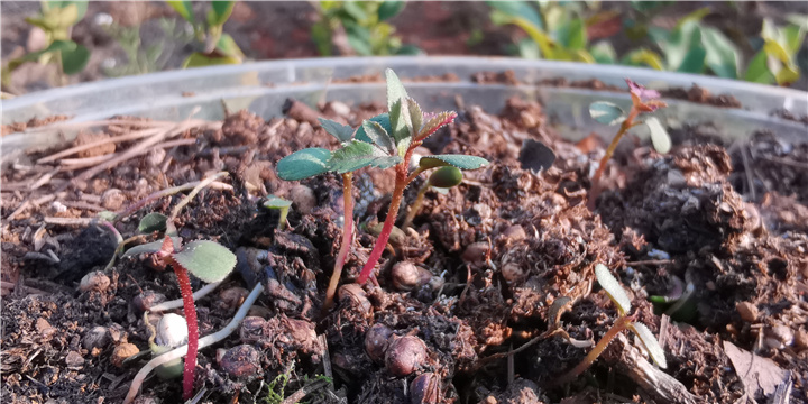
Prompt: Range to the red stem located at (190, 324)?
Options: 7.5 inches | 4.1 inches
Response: 4.1 inches

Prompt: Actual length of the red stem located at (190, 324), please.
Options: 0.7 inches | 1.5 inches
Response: 0.7 inches

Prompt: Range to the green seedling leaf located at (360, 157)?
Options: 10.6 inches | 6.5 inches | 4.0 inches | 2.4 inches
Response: 4.0 inches

